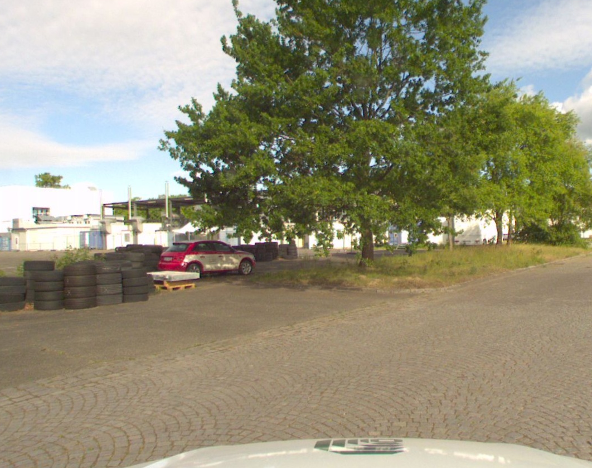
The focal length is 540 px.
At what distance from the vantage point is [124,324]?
984 centimetres

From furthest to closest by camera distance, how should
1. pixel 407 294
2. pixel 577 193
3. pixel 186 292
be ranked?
pixel 577 193 > pixel 186 292 > pixel 407 294

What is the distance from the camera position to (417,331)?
8.49m

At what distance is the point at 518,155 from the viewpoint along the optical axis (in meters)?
29.5

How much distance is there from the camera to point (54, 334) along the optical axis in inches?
361

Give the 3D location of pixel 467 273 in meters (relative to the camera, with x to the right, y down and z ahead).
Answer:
(5.85, 1.31, 17.79)

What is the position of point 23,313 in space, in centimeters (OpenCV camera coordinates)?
(-567, 164, 1208)

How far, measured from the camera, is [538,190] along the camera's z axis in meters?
30.0

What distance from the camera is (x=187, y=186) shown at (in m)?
18.1

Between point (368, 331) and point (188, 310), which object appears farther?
point (188, 310)

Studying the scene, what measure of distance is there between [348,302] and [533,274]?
416 inches

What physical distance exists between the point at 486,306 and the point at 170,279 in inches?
377

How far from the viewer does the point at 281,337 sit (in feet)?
27.9

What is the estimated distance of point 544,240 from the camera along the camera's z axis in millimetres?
38978

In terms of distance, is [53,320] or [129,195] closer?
[53,320]

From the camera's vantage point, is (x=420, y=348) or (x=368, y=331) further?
(x=368, y=331)

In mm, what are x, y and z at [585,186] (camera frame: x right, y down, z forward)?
(20629, -3382, 36350)

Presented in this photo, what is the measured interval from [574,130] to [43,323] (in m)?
30.5

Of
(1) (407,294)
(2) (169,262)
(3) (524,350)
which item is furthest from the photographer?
(2) (169,262)

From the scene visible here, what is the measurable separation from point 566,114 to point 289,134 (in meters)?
20.7

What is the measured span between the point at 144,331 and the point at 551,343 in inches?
253

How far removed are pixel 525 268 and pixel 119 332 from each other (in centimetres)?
1796

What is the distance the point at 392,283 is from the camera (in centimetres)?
1557
